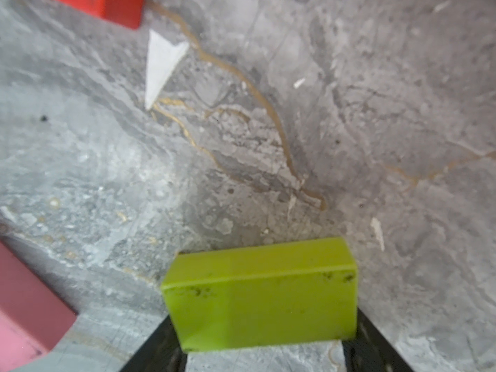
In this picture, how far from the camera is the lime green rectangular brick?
Its depth is about 7.2 cm.
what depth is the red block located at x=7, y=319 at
Depth: 7.9 cm.
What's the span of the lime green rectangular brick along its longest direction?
It measures roughly 5.9 cm.
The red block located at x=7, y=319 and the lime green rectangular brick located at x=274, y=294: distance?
That's roughly 9.0 cm.
